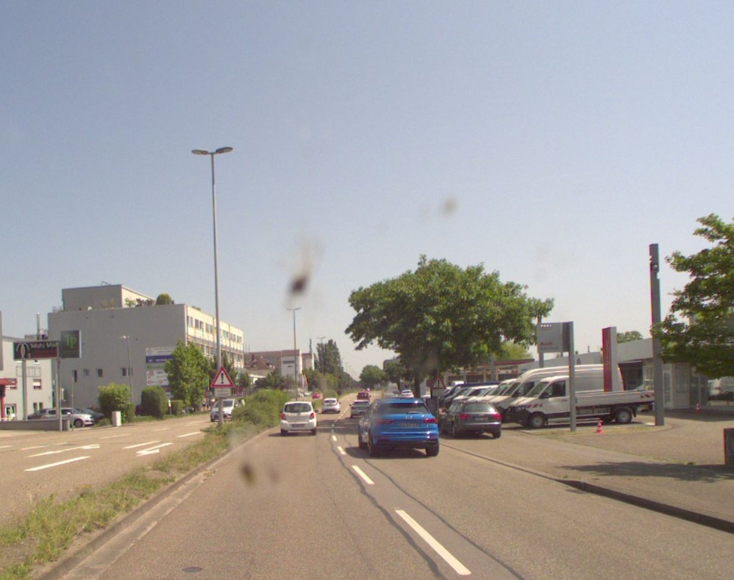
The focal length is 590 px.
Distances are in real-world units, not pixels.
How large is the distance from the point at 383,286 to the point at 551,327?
11855 millimetres

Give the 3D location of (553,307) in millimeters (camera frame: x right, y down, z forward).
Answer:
(8175, 976, 29089)

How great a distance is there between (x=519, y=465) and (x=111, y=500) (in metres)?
9.92

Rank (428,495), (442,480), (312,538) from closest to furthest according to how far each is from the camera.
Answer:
(312,538), (428,495), (442,480)

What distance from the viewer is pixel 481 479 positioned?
11.4m

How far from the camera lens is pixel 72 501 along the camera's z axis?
672cm

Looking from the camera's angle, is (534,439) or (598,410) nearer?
(534,439)

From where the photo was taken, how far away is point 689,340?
44.7 feet

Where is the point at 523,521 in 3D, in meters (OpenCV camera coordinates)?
(1.90, 2.83, 7.36)

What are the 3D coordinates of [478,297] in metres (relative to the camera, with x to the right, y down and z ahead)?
(4.66, 0.48, 27.77)

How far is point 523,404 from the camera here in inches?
1106

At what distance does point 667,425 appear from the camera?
26.2 m

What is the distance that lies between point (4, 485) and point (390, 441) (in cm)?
901

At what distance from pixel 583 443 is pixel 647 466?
24.3 ft

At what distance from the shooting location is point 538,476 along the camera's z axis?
39.8ft

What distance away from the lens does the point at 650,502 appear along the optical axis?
28.4 ft

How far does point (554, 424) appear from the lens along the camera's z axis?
99.4 ft

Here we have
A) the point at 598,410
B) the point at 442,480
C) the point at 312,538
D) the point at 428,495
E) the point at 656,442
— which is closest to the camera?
the point at 312,538

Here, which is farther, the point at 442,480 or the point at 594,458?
the point at 594,458

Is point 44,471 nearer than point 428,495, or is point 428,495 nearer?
point 428,495

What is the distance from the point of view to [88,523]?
5.66m

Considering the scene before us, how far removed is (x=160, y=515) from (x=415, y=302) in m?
22.2

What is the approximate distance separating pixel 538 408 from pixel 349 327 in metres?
13.0
